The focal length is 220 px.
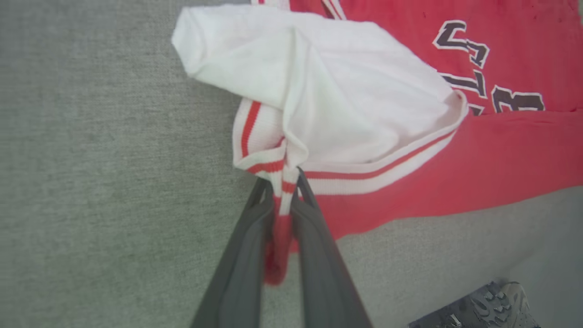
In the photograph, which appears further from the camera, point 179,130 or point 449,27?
point 449,27

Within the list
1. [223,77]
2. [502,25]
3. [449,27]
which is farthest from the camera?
[502,25]

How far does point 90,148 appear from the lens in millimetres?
103

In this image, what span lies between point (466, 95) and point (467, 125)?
0.077ft

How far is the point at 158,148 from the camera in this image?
0.367 feet

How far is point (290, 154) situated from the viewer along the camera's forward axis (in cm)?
9.0

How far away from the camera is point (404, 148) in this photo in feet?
0.42

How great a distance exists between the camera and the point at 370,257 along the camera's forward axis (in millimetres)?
151

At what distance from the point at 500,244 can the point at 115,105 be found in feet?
1.04

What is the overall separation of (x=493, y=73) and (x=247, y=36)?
0.724 feet

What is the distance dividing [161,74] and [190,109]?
0.073ft

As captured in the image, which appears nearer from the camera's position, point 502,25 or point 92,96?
point 92,96

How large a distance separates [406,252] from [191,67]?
0.18m

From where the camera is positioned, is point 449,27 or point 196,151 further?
point 449,27

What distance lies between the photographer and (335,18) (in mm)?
141

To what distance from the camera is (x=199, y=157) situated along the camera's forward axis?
11.7 cm

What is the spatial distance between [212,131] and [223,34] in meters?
0.05

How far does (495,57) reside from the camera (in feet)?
0.63

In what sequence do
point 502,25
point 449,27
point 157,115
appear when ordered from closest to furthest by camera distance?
1. point 157,115
2. point 449,27
3. point 502,25

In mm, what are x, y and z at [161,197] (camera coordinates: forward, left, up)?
(111, 64, -21)

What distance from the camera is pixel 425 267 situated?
0.17 m

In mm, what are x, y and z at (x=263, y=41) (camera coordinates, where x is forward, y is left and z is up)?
(86, 10, 44)

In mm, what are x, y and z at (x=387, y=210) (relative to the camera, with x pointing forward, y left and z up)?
(149, -66, -37)
